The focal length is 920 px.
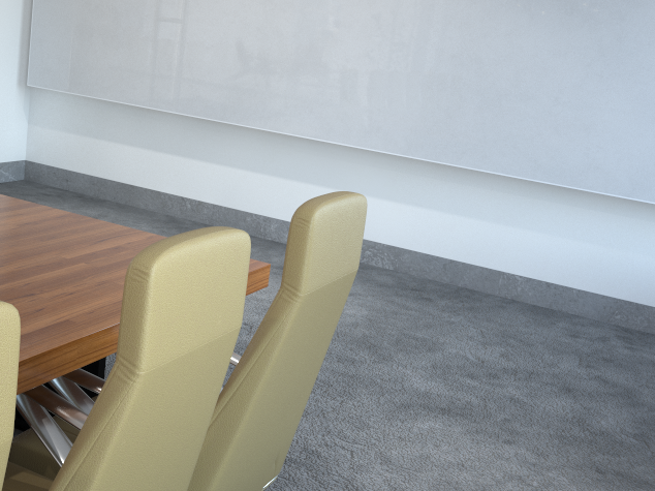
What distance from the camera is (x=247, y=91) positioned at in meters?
7.72

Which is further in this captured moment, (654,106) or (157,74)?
(157,74)

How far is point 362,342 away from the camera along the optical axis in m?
5.79

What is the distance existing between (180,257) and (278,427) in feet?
4.10

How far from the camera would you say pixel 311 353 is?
2.95 metres

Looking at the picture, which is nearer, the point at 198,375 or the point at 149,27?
the point at 198,375

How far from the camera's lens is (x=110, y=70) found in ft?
27.1

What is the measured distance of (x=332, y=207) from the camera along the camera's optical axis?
2662 mm

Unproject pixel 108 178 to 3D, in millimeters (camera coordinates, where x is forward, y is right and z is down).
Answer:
(8703, -2104, -646)

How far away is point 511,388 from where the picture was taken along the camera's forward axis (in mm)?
5402

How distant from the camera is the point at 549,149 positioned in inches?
268

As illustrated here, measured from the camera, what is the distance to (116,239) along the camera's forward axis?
3880 millimetres

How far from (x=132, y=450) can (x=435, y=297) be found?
5180 millimetres

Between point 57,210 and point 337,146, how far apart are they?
378cm

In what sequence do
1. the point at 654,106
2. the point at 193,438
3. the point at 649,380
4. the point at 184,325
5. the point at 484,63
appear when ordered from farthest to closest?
the point at 484,63 → the point at 654,106 → the point at 649,380 → the point at 193,438 → the point at 184,325

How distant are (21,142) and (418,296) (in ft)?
14.6

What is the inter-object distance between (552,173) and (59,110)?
478cm

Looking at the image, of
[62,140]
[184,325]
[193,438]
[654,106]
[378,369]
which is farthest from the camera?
[62,140]

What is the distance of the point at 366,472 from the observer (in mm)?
4106

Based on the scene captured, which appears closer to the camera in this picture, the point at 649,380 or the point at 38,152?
the point at 649,380

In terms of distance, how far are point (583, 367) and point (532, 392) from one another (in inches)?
28.3

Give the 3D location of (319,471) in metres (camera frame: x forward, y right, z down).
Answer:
(4.05, -0.04, 0.99)

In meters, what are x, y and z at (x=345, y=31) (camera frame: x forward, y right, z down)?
(7.28, 0.14, -1.71)
